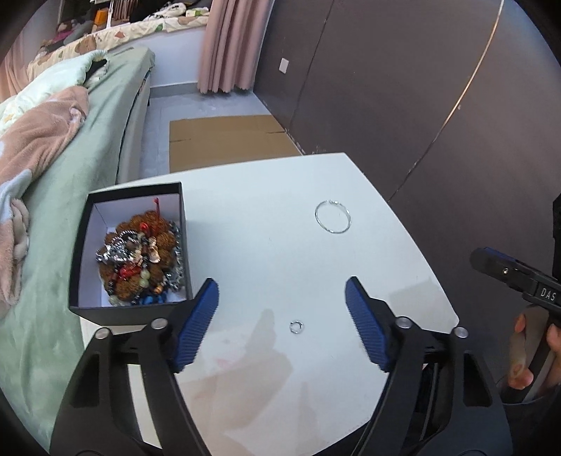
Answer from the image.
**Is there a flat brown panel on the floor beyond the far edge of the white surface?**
Yes, a flat brown panel lies on the floor there.

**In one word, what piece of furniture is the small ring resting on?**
Table

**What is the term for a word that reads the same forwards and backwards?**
A palindrome

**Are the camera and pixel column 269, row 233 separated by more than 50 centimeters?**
No

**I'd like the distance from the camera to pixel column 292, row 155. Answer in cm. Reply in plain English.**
Pixel column 292, row 155 sits 111.3 centimeters from the camera.

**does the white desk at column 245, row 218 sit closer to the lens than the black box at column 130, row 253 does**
No

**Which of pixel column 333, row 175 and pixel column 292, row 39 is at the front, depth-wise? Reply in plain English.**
Between pixel column 333, row 175 and pixel column 292, row 39, the one closer to the camera is pixel column 333, row 175.

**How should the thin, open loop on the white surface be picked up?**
It should be gripped gently by one side of its band so that it is not bent.

